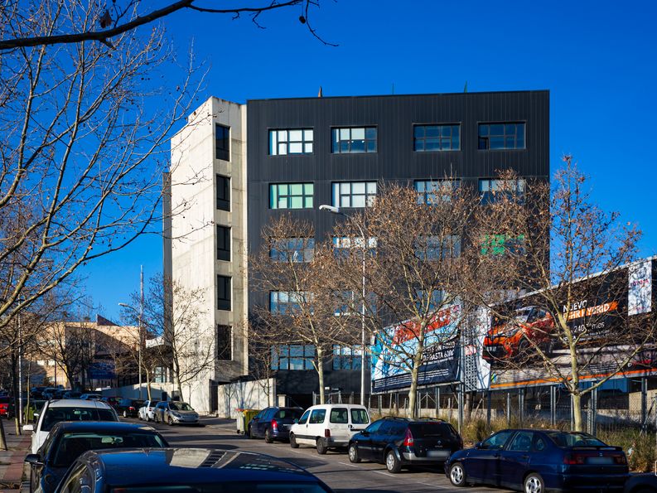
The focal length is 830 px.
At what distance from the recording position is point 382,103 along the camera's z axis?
54338 mm

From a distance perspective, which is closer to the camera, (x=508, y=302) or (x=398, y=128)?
(x=508, y=302)

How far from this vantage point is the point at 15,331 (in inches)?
1184

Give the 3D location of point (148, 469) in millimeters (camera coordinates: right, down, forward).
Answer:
(-1019, 1263, 4685)

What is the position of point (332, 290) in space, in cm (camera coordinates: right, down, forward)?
(16, 164, 3097)

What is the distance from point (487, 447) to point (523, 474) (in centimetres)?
147

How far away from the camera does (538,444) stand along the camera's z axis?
1624 centimetres

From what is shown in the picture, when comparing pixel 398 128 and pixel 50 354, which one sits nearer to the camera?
pixel 398 128

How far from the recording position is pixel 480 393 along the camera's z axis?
3455 cm

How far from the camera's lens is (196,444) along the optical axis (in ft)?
93.5

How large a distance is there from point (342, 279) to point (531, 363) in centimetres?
885

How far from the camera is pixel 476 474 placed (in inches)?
691

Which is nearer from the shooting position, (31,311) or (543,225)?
(543,225)

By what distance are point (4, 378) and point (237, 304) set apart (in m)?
32.5

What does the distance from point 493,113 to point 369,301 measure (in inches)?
1036

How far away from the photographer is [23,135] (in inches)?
571

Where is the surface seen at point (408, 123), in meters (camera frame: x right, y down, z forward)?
(5.26, -8.03, 54.09)

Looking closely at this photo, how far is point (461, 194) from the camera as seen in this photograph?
31.3 metres

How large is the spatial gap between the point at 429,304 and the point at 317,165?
1058 inches

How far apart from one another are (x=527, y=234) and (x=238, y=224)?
1463 inches

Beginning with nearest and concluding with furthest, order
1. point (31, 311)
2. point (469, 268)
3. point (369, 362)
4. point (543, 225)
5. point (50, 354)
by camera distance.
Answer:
1. point (543, 225)
2. point (469, 268)
3. point (31, 311)
4. point (369, 362)
5. point (50, 354)

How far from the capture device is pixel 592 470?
15399 mm

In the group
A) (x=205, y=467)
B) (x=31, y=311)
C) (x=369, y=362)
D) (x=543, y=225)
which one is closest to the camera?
(x=205, y=467)
